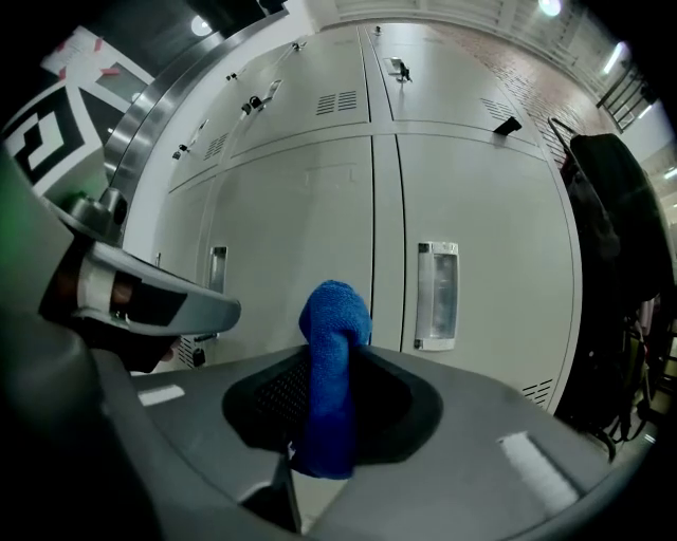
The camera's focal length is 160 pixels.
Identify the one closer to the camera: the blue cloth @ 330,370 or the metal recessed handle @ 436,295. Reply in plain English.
Closer: the blue cloth

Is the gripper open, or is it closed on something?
Closed on something

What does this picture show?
A wide-angle view shows a grey gripper holding a blue cloth in front of pale grey metal cabinets, with dark items hanging at the right and a brick wall behind.

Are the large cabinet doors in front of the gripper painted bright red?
No, the cabinet doors are a pale grey.

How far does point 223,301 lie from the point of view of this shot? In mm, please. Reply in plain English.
94mm from the camera.

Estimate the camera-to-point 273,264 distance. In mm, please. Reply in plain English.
Close to 184mm.

